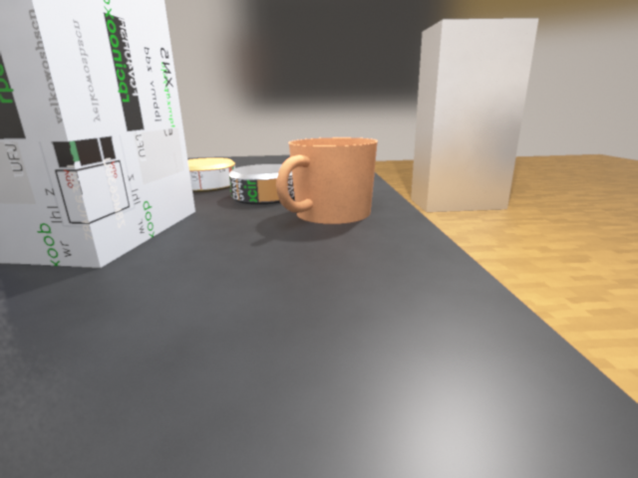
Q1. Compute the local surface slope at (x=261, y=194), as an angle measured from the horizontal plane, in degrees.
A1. 90

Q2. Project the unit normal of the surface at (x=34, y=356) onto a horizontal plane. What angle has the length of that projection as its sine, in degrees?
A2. 0

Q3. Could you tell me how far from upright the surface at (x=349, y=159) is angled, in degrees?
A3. 4

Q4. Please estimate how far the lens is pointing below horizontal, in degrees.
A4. 20

